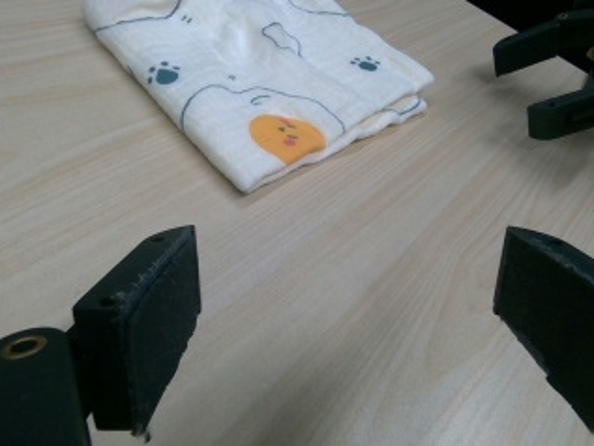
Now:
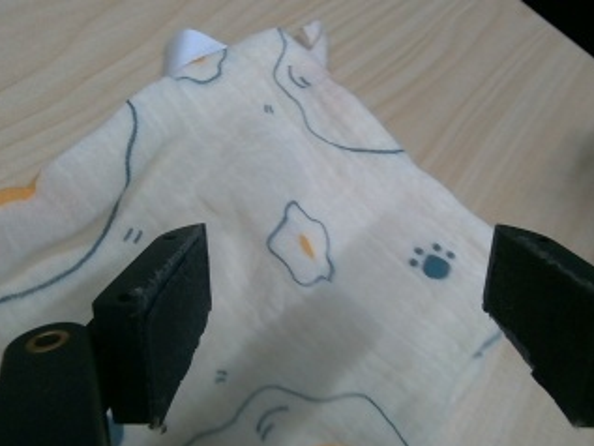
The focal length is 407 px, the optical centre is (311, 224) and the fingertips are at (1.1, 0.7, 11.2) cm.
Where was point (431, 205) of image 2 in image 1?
[366, 40]
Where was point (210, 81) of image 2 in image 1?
out of view
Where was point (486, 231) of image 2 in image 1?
[405, 57]
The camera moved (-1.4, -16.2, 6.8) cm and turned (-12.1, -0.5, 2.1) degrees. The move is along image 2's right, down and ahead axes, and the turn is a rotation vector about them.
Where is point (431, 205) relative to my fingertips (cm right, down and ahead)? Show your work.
Match in image 1: (366, 40)
Lens distortion: small
Corrected for the turn = (366, 40) rotated by (12.1, 0.5, -2.1) degrees = (368, -79)
Disparity in y = -79 - 205 = -284 px
Pixels from centre = -79 - 224 = -303 px
Depth = (focal length * move down - pixels from centre * move ahead) / disparity = (407 * (-16.2) - (-303) * 6.8) / (-284) = (-6593.4 - (-2060.4)) / (-284) = -4533 / (-284) = 16.0 cm
Right of the camera = (x - centre x) * depth / focal length = (431 - 311) * 16.0 / 407 = 4.7 cm
Down from the camera = (y - centre y) * depth / focal length = (205 - 224) * 16.0 / 407 = -0.7 cm
From the fingertips = (right, down, depth) - fingertips = (4.7, -0.7, 16.0) - (1.1, 0.7, 11.2) = (3.6, -1.4, 4.8) cm
Between the fingers? no
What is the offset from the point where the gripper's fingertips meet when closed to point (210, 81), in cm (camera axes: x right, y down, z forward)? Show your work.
Match in image 1: out of view, so can't triangulate
Depth ~ 15.2 cm
Right of the camera = (x - centre x) * depth / focal length = (210 - 311) * 15.2 / 407 = -3.8 cm
Down from the camera = (y - centre y) * depth / focal length = (81 - 224) * 15.2 / 407 = -5.3 cm
From the fingertips = (right, down, depth) - fingertips = (-3.8, -5.3, 15.2) - (1.1, 0.7, 11.2) = (-4.9, -6.0, 4.0) cm
Between the fingers? no
